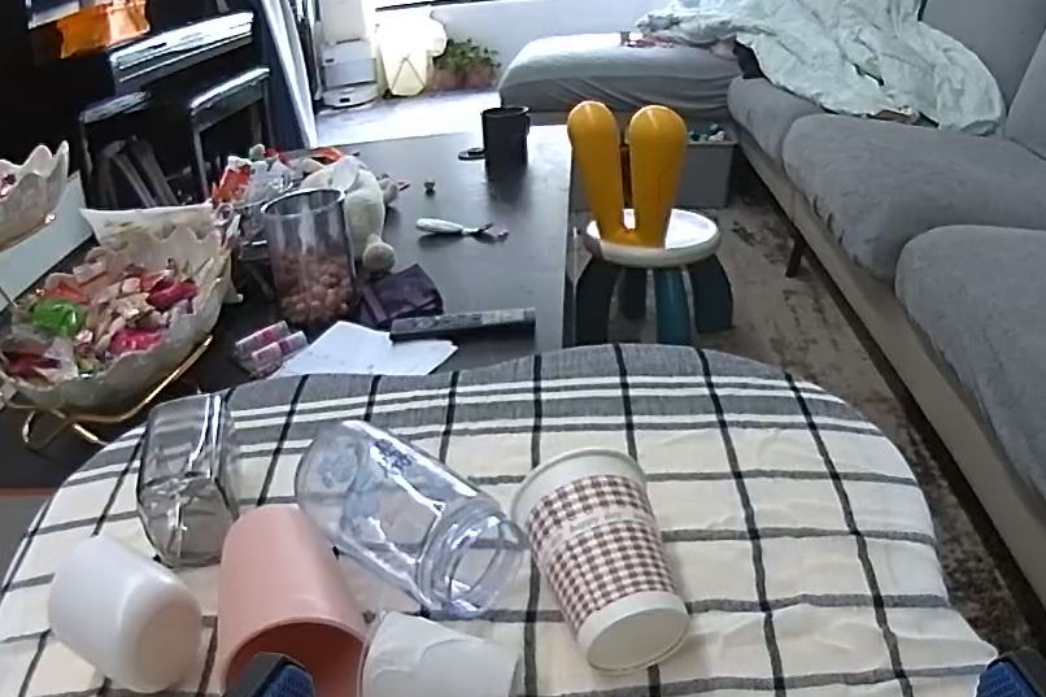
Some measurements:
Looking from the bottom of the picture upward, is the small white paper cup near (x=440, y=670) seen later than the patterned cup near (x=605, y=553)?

No.

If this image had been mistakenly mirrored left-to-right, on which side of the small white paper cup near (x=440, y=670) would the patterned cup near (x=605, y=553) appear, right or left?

Left.

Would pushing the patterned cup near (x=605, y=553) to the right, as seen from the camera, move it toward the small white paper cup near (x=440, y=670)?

No.

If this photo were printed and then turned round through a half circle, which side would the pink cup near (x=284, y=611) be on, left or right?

Right.

